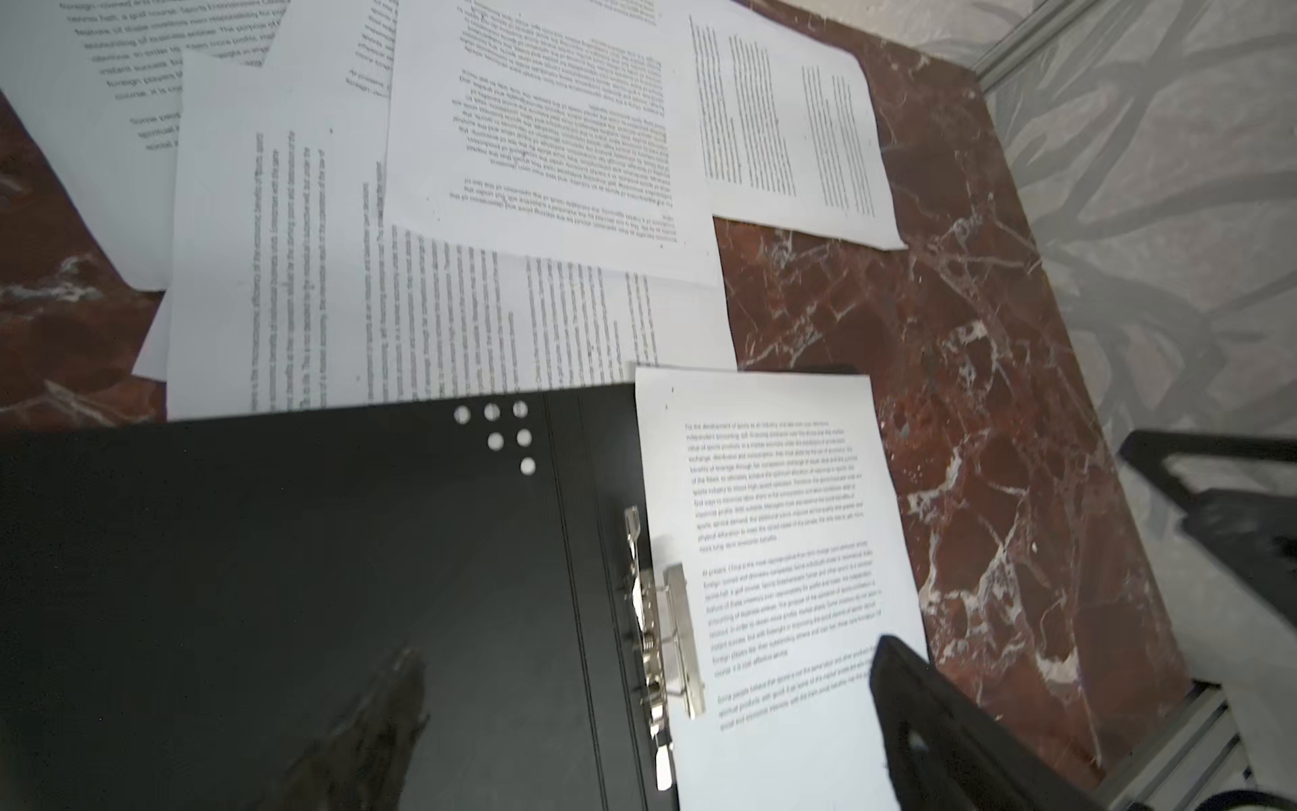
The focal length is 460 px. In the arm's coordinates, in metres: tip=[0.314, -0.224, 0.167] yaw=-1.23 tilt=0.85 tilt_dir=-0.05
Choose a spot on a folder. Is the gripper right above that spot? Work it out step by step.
Folder: at (281, 561)
Spot straight below the gripper: (519, 601)
Error right in the image ~ -0.101 m
Error up in the image ~ 0.019 m
Image right, in the arm's axes = (cos(yaw), sin(yaw)) = (cos(-1.23), sin(-1.23)) = (0.334, -0.942)
Image up, in the arm's axes = (-sin(yaw), cos(yaw)) = (0.942, 0.334)
Move = error right * image right + error up * image up = -0.101 * (0.334, -0.942) + 0.019 * (0.942, 0.334) = (-0.016, 0.101) m
Target = tip + move = (0.314, -0.224) + (-0.016, 0.101) = (0.298, -0.123) m
Distance to move = sqrt((-0.016)**2 + 0.101**2) = 0.102 m
Lined up (within 0.02 m)? 0.102 >= 0.02, so no
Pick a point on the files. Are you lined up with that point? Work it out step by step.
Files: at (548, 134)
Spot straight below the gripper: (519, 601)
Error right in the image ~ -0.004 m
Error up in the image ~ 0.268 m
Image right, in the arm's axes = (cos(yaw), sin(yaw)) = (cos(-1.23), sin(-1.23)) = (0.334, -0.942)
Image up, in the arm's axes = (-sin(yaw), cos(yaw)) = (0.942, 0.334)
Move = error right * image right + error up * image up = -0.004 * (0.334, -0.942) + 0.268 * (0.942, 0.334) = (0.251, 0.093) m
Target = tip + move = (0.314, -0.224) + (0.251, 0.093) = (0.565, -0.131) m
Distance to move = sqrt(0.251**2 + 0.093**2) = 0.268 m
Lined up (within 0.02 m)? 0.268 >= 0.02, so no
